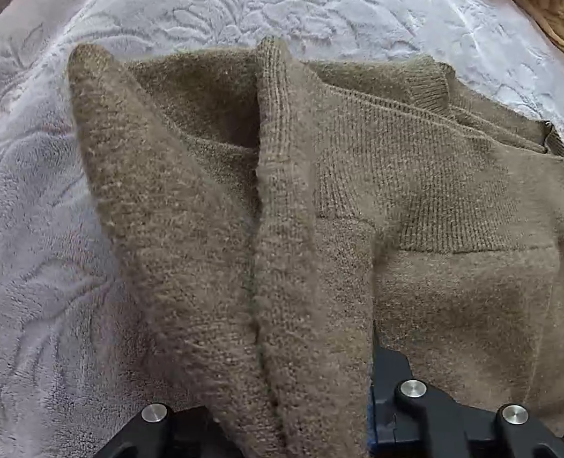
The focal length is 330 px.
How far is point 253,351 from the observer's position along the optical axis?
0.074 metres

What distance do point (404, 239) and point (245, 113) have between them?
0.285ft

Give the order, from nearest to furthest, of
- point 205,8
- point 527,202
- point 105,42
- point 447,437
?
point 447,437, point 105,42, point 205,8, point 527,202

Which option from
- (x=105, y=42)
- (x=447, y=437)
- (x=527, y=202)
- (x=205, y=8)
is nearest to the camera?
(x=447, y=437)

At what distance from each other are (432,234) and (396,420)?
95mm

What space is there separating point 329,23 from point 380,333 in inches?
6.56

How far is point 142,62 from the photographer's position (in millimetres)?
125

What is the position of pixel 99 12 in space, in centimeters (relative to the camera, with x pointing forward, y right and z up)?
(12.3, -9.8, 10.9)

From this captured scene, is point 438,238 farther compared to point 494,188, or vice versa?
point 494,188

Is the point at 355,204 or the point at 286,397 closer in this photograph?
the point at 286,397

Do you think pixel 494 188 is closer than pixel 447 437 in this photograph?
No

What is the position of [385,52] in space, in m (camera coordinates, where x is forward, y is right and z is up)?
(0.170, 0.058, 0.106)

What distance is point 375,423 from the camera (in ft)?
0.228

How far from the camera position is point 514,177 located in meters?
0.177

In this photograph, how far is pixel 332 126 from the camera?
140 mm

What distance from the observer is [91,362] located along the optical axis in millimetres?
101

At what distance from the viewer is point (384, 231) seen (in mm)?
131

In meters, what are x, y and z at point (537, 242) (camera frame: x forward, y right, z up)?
(0.158, 0.154, -0.007)

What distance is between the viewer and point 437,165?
0.152m

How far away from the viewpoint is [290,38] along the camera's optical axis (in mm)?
155

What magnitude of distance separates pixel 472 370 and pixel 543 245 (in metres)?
0.099

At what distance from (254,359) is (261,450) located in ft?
0.071

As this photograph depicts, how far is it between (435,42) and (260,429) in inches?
9.75
